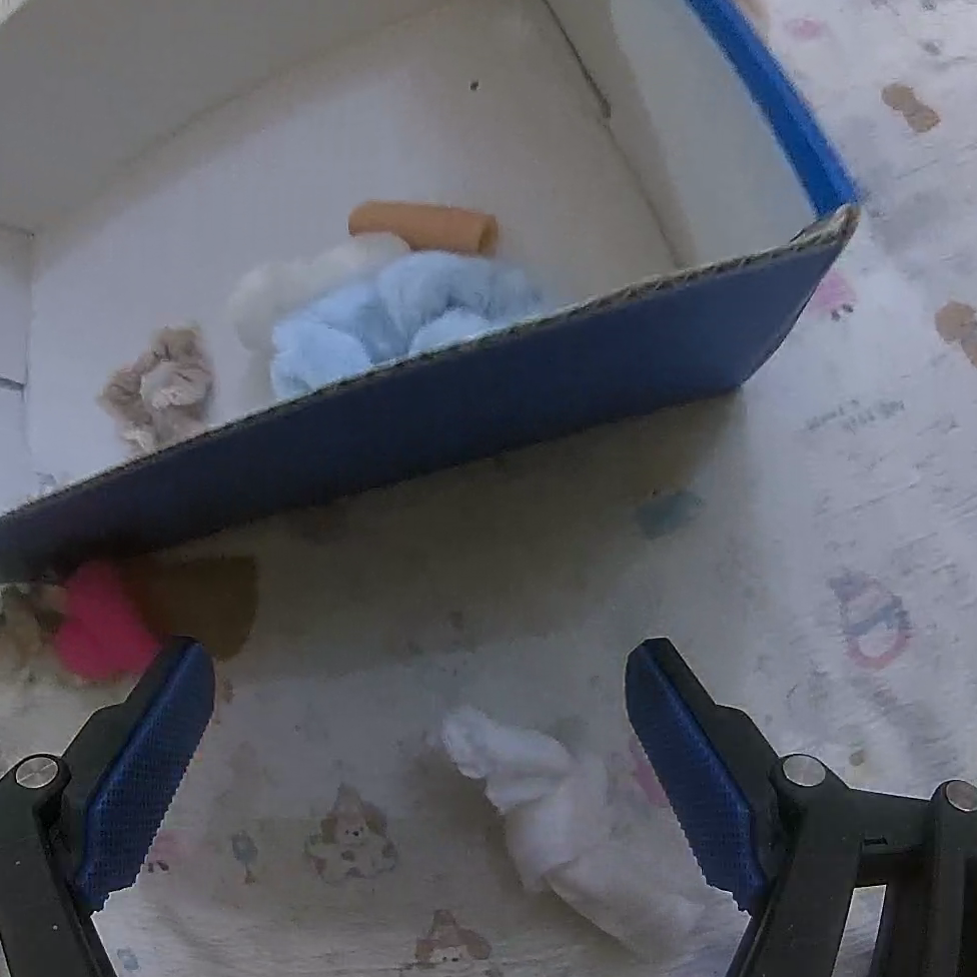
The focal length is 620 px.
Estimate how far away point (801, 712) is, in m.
0.133
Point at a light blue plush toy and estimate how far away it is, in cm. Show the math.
Pixel: (425, 302)
Edges: (274, 351), (521, 270)
Size in the image = sqrt((521 - 274)^2 + (351 - 270)^2) = 260 px
Real size: about 7.9 cm
Depth = focal length * real size / size in the image = 620 * 7.9 / 260 = 18.8 cm
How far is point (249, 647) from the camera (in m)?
0.206
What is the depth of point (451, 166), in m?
0.214
